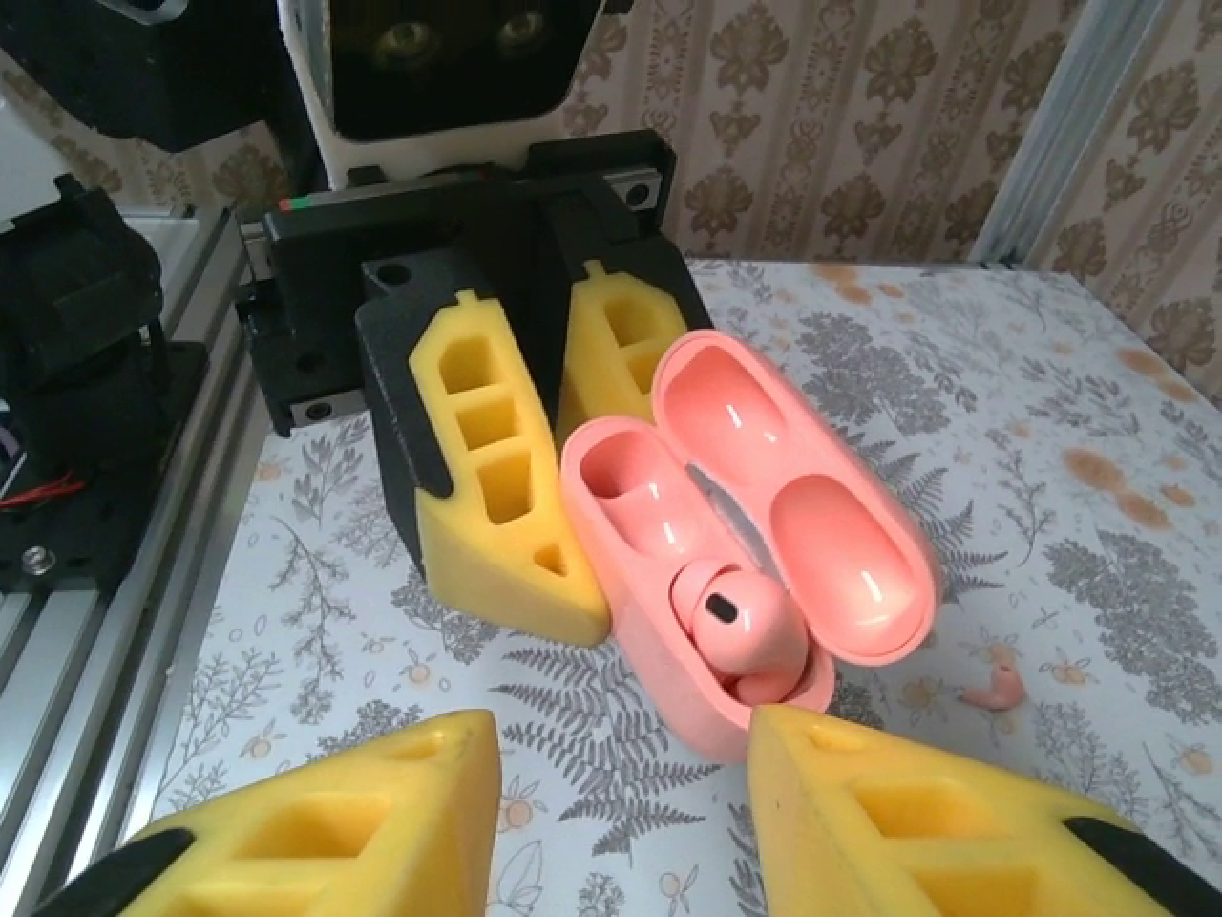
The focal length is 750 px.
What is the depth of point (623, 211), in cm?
15.5
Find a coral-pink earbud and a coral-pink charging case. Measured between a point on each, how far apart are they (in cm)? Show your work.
Coral-pink earbud: pixel (749, 629), depth ~ 10.0 cm
Coral-pink charging case: pixel (854, 562), depth ~ 11.0 cm
Gap in the image plane ~ 1.9 cm
Depth gap = 11.0 - 10.0 = 1.0 cm
Straight-line distance = sqrt(gap in the image plane**2 + depth gap**2) = sqrt(1.9**2 + 1.0**2) = 2.1 cm
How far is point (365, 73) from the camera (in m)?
0.109
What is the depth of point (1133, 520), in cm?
47.8
